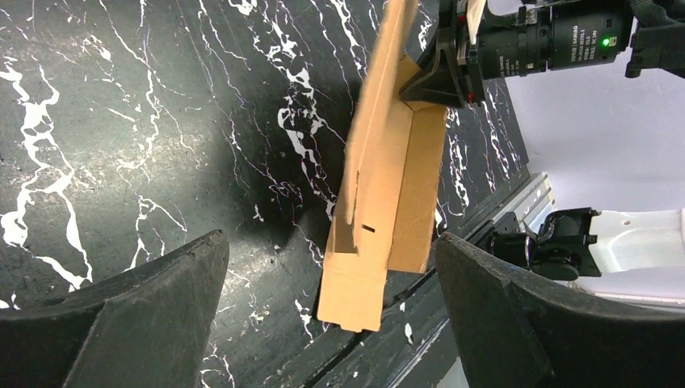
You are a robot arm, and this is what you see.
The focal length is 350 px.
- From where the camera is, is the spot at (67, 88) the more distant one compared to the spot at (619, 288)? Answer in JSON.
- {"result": false}
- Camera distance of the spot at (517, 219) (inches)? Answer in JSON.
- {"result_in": 24.7}
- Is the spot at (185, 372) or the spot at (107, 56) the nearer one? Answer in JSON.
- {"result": "spot at (185, 372)"}
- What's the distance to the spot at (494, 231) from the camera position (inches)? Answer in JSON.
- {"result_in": 22.1}
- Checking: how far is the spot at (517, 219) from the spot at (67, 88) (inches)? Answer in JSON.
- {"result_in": 25.7}
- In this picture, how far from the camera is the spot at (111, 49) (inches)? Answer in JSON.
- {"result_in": 9.9}
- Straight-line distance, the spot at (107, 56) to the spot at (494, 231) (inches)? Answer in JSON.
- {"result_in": 21.5}
